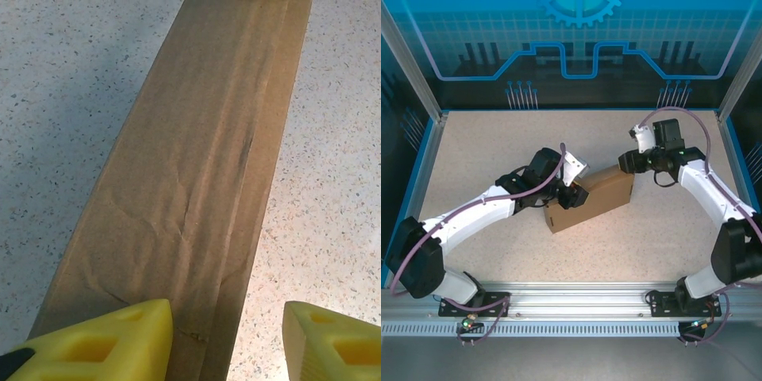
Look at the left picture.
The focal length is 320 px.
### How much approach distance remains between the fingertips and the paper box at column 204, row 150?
roughly 4.5cm

